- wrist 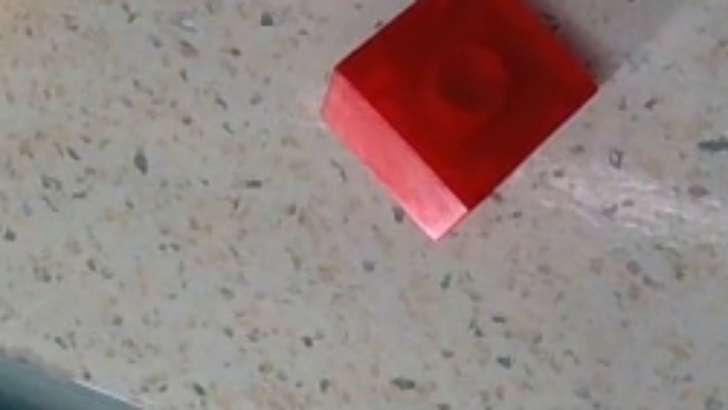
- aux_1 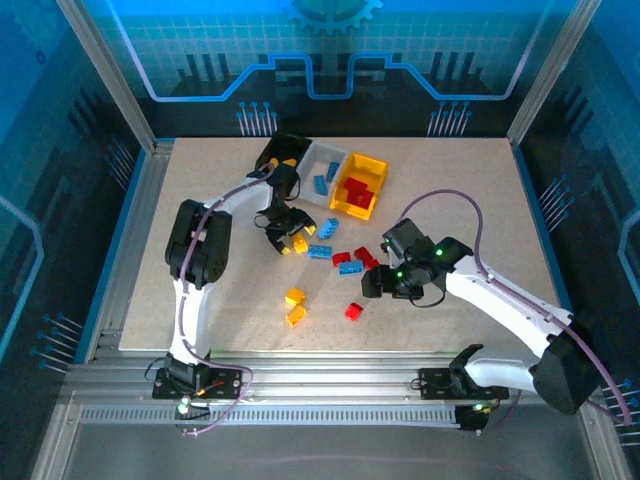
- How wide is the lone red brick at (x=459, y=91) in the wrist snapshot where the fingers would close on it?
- 40 mm.
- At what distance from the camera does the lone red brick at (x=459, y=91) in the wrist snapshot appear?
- 186 mm.
